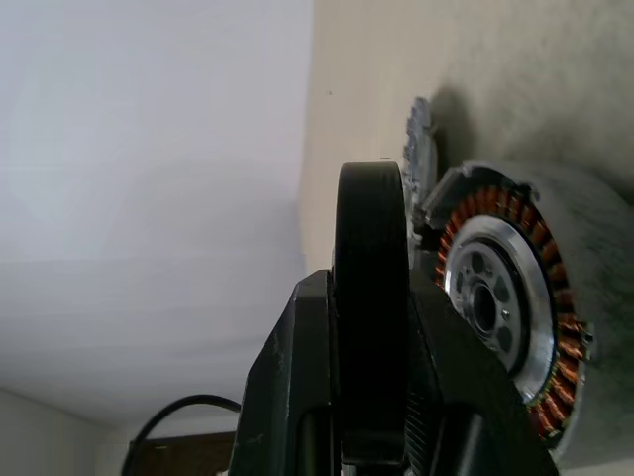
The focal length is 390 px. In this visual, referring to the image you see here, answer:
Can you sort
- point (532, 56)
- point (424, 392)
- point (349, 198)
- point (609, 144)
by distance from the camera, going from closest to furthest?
point (424, 392) → point (349, 198) → point (609, 144) → point (532, 56)

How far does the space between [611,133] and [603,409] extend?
0.070 m

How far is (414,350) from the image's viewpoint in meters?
0.067

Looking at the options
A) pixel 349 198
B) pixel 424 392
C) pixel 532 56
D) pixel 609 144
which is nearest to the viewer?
pixel 424 392

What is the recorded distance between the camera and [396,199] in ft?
0.269

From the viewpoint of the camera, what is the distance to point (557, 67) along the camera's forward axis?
12.0cm

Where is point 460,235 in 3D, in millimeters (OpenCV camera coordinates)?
(55, -1, 148)

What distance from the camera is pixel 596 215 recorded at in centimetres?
9.4

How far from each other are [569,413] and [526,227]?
0.048m

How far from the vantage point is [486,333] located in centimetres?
13.1

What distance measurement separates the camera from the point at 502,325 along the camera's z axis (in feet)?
0.395

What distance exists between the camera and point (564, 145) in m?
0.119

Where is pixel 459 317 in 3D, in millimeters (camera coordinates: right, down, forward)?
(26, 14, 70)

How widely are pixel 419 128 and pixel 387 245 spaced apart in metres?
0.141

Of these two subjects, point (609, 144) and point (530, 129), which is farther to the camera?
point (530, 129)

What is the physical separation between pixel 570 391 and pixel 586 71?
8.7cm

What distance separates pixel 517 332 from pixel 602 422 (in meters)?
0.028

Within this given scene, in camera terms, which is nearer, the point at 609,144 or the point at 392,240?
the point at 392,240

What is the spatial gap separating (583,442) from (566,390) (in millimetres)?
13

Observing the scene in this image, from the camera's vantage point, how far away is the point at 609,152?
0.341ft

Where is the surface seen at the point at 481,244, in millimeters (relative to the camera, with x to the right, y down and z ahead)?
(56, 2, 131)

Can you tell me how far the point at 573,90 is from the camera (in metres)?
0.114

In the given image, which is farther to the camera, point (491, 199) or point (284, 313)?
point (491, 199)
